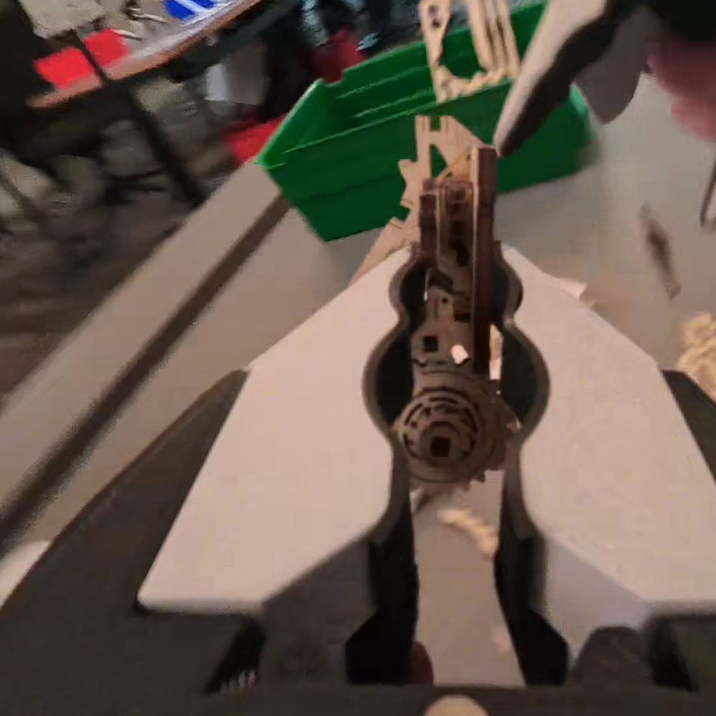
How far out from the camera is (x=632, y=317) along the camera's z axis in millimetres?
351

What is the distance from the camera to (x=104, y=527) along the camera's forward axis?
0.257 feet

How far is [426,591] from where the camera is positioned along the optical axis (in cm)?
29.7

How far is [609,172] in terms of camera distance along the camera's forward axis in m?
0.48

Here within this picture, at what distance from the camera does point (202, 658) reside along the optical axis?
0.210 ft

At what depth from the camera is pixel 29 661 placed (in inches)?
2.63

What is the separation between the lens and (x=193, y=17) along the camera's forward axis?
2746 millimetres

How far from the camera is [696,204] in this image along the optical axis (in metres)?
0.40

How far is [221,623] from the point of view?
67 mm
